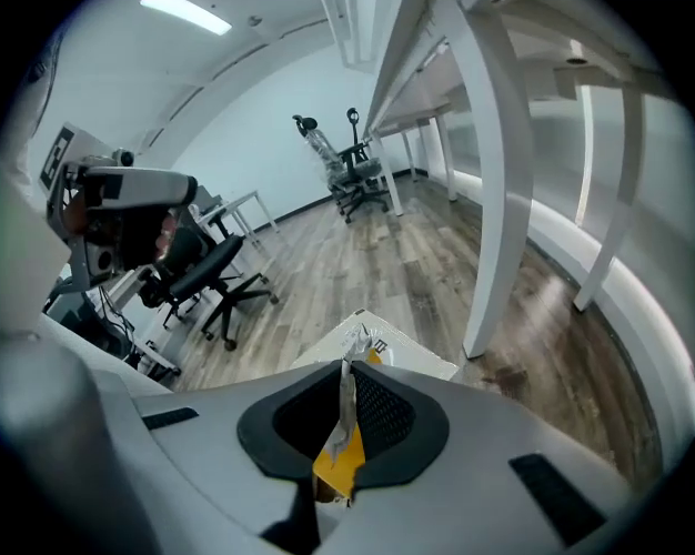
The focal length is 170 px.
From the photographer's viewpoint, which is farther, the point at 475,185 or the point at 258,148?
the point at 258,148

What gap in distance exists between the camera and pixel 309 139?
1.237 m

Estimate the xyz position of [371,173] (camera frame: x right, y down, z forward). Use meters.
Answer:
(0.214, -0.933, 1.364)

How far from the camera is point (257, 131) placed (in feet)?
6.822

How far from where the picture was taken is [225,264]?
2.614 ft

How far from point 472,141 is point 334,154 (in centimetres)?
126.7

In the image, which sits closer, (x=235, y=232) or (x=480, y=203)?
(x=480, y=203)

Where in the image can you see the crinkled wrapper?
(346, 383)

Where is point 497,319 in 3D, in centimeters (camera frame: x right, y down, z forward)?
(32.1, 8.8, 28.3)

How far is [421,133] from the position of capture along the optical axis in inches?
60.38

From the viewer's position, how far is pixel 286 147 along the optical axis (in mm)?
2285

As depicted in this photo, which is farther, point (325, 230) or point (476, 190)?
point (325, 230)

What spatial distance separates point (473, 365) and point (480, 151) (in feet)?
1.675

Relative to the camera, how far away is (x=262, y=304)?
107.2 centimetres

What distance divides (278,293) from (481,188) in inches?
69.06

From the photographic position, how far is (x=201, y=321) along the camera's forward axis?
4.201ft

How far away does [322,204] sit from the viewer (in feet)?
9.627

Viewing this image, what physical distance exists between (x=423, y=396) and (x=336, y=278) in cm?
93.4
